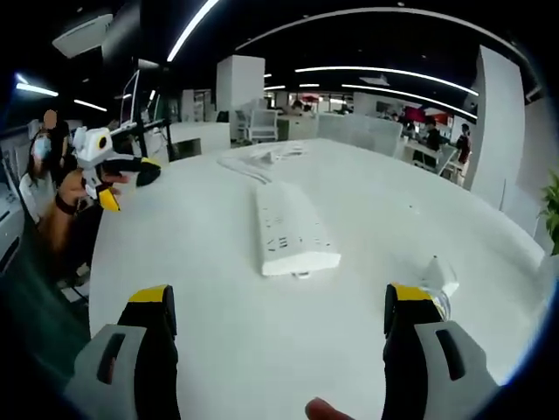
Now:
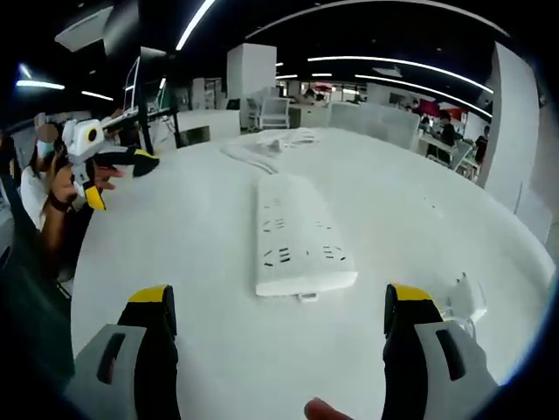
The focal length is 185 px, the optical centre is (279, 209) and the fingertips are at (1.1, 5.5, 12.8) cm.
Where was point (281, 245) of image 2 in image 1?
[277, 243]
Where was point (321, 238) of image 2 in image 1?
[312, 236]
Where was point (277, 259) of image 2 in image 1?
[273, 256]
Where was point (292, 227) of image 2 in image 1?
[285, 228]
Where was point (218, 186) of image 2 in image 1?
[219, 195]
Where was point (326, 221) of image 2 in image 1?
[315, 221]
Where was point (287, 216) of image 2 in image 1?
[282, 218]
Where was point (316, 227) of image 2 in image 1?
[307, 227]
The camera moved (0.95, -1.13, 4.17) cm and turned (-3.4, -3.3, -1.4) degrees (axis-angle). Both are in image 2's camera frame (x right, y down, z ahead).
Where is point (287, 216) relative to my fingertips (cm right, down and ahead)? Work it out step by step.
Same point in image 1: (282, 218)
Lens distortion: small
Corrected for the turn = (282, 218) rotated by (3.4, 3.3, 1.4) degrees = (293, 207)
Parallax in y = 207 − 216 = -9 px, too small to triangulate
Estimated depth ≈ 20.9 cm
Right of the camera = (x − centre x) × depth ÷ focal length = (287 − 279) × 20.9 ÷ 185 = 0.9 cm
Down from the camera = (y − centre y) × depth ÷ focal length = (216 − 209) × 20.9 ÷ 185 = 0.8 cm
Offset = (right, down, depth) − fingertips = (0.9, 0.8, 20.9) − (1.1, 5.5, 12.8) = (-0.2, -4.7, 8.1) cm
Between the fingers? no
